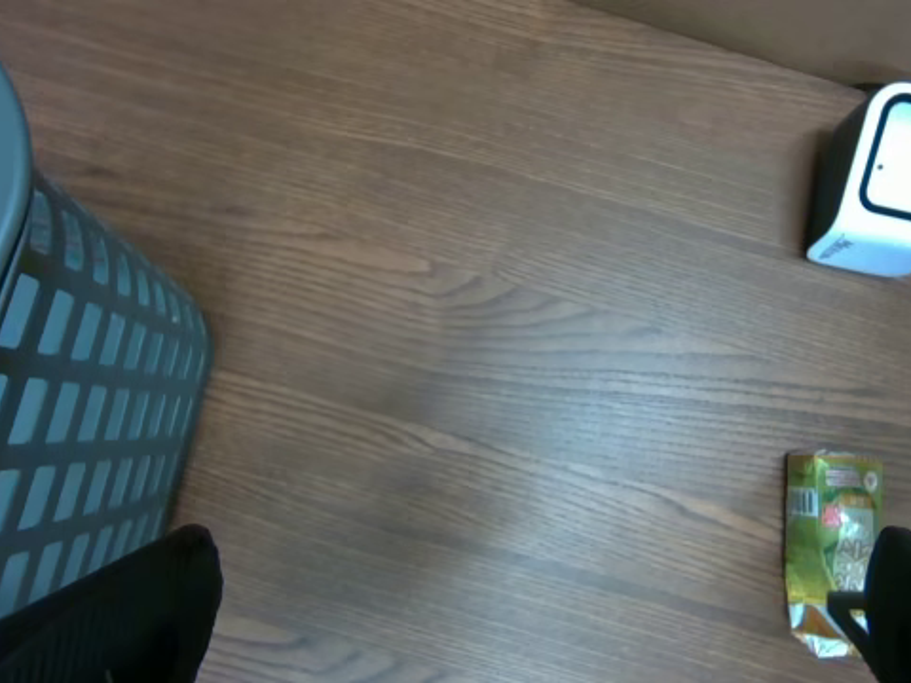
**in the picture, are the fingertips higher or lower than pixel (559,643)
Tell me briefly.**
In the picture, the fingertips appear higher than pixel (559,643).

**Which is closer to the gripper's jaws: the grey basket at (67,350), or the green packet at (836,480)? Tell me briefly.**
The answer is the grey basket.

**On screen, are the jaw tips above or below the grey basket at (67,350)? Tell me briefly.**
The jaw tips appear below the grey basket at (67,350) in the picture.

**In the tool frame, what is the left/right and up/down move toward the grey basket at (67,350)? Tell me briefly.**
Shift 193 mm to the left and 42 mm down.

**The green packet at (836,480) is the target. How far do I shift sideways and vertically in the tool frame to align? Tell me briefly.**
It's 223 mm to the right and 217 mm down.

